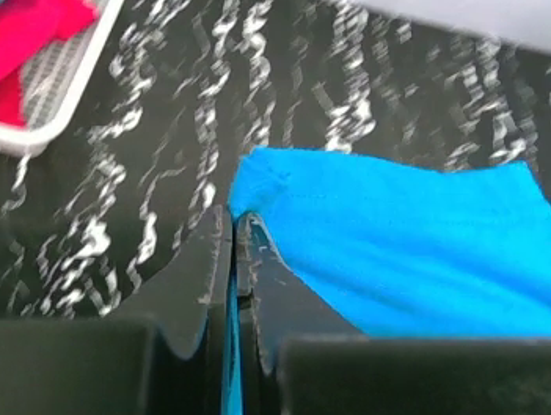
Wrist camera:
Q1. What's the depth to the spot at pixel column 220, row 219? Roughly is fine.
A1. around 0.14 m

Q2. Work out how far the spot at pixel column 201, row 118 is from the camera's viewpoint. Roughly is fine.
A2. around 0.71 m

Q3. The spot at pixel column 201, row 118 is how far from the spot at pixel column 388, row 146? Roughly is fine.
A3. around 0.23 m

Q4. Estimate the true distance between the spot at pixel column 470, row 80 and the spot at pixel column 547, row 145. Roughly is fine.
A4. around 0.13 m

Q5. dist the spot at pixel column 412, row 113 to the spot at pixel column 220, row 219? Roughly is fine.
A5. around 0.69 m

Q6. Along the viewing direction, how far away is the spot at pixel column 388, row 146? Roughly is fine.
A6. around 0.76 m

